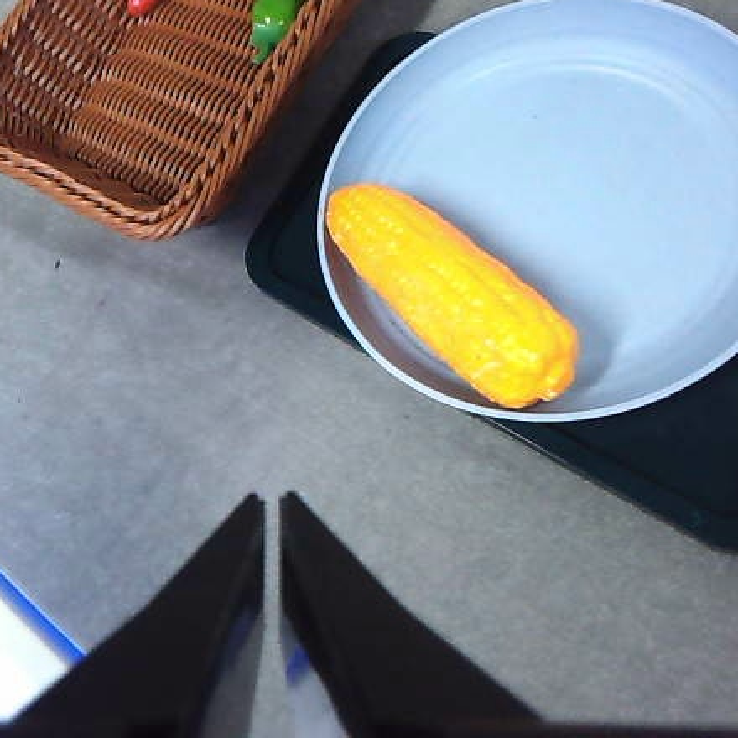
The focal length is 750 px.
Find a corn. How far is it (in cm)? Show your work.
Position in the image: (452, 292)
Edges: (325, 210), (570, 383)
Apparent size = √((570 - 325)² + (383 - 210)²) = 300 px
True size ≈ 13.1 cm
Depth = focal length · true size / apparent size = 750 · 13.1 / 300 = 32.8 cm
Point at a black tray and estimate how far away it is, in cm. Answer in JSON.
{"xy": [708, 470], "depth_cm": 28.7}
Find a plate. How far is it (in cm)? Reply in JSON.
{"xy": [658, 119], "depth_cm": 33.8}
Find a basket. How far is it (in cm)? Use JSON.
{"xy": [106, 185], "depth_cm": 41.0}
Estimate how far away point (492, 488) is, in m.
0.319
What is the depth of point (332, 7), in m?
0.367
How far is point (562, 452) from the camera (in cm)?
30.7
